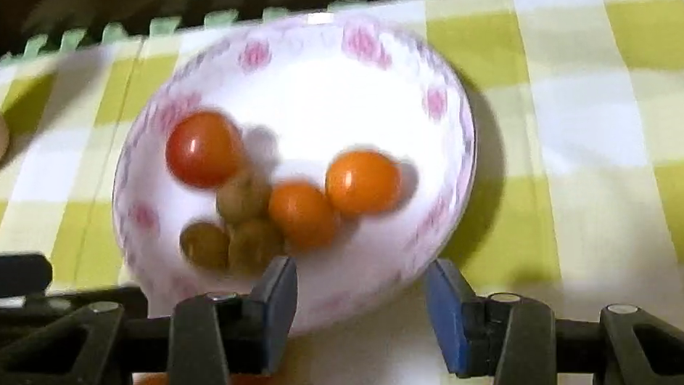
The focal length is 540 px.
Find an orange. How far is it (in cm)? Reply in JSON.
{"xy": [300, 210], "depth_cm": 23.2}
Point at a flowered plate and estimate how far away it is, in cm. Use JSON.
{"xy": [312, 88], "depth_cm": 30.2}
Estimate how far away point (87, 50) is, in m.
0.378
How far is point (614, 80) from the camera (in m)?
0.270
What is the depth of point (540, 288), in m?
0.222
